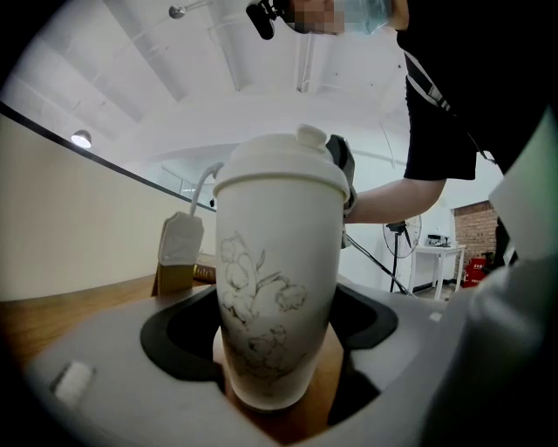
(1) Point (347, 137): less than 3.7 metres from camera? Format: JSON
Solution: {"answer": true}
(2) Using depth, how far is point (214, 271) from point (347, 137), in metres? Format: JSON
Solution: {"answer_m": 2.31}
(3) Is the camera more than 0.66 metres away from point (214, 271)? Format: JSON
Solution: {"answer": false}
